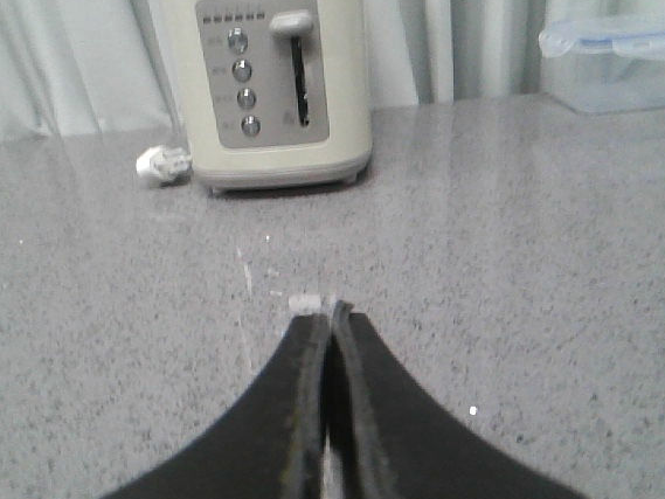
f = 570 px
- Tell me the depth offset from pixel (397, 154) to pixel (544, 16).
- Around 135 mm.
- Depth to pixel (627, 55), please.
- Around 533 mm.
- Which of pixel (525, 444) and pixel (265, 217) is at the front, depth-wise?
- Pixel (525, 444).
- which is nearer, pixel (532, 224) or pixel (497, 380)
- Pixel (497, 380).
